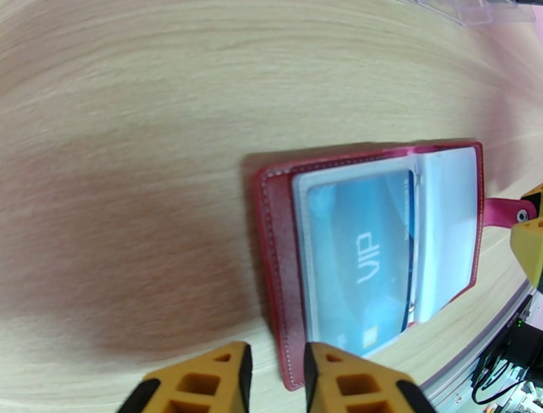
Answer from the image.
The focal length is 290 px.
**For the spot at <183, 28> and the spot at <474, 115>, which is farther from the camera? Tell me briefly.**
That's the spot at <474, 115>.

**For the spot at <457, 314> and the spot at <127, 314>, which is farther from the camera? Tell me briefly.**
That's the spot at <457, 314>.

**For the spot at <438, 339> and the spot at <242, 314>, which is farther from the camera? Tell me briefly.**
That's the spot at <438, 339>.

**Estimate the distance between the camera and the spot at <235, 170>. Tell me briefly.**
0.096 meters or so.

